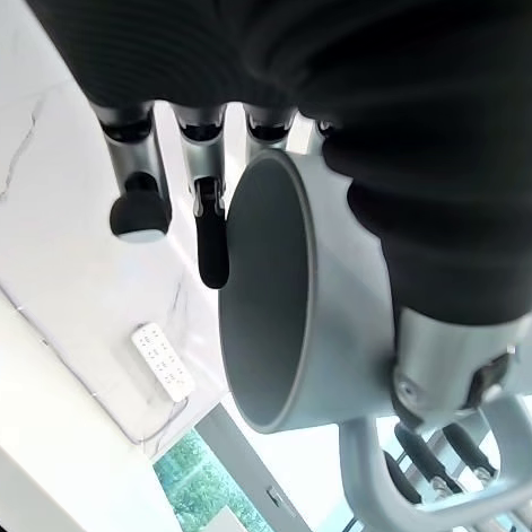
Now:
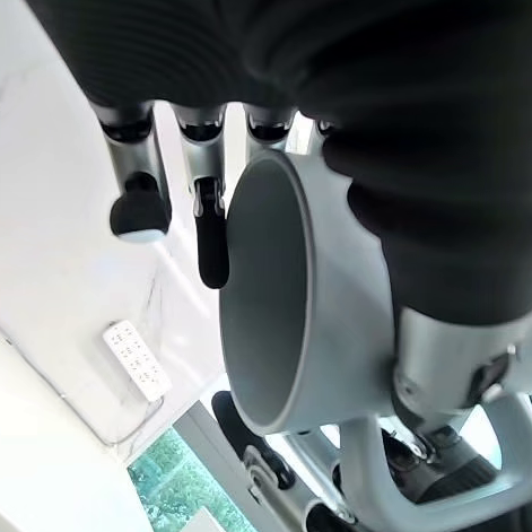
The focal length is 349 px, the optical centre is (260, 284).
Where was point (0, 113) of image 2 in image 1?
[39, 126]
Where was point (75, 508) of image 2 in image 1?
[112, 502]
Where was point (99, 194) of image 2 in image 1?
hidden
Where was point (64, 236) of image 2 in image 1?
[97, 242]
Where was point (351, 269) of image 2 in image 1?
moved
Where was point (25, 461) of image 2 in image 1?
[69, 456]
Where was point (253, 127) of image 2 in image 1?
on the gripper
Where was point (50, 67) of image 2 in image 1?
hidden
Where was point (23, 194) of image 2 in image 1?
[59, 203]
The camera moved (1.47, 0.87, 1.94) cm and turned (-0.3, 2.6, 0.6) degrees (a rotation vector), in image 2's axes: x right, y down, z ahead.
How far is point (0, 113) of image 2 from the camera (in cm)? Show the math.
In image 1: (39, 126)
Lens distortion: small
Without the rotation = (39, 126) rotated by (0.3, -2.6, -0.6) degrees = (14, 121)
Parallax in x = 14 − 0 = 14 px
Pixels from centre = 14 − 260 = -246 px
Depth = (focal length × move right − pixels from centre × move ahead) / parallax = (349 × 1.47 − (-246) × 1.94) / 14 = (513.03 − (-477.24)) / 14 = 990.27 / 14 = 70.7 cm
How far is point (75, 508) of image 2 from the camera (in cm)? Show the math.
In image 1: (112, 502)
Lens distortion: small
Without the rotation = (112, 502) rotated by (0.3, -2.6, -0.6) degrees = (96, 506)
Parallax in x = 96 − 75 = 21 px
Pixels from centre = 96 − 260 = -164 px
Depth = (focal length × move right − pixels from centre × move ahead) / parallax = (349 × 1.47 − (-164) × 1.94) / 21 = (513.03 − (-318.16)) / 21 = 831.19 / 21 = 39.6 cm
